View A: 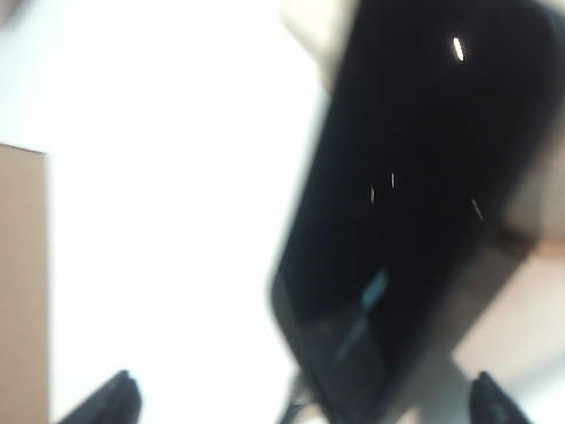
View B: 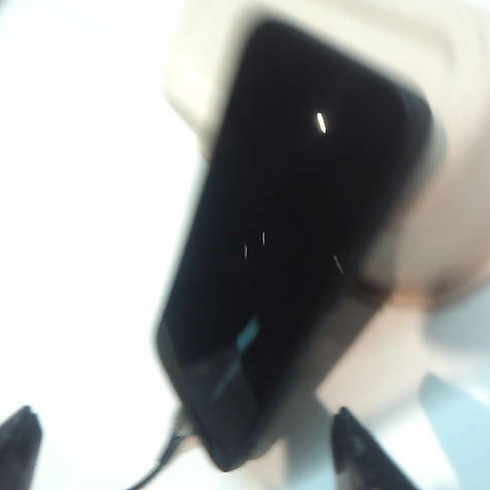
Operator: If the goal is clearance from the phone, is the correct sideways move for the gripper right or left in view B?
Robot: Left.
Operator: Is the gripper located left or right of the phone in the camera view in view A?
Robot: Left.
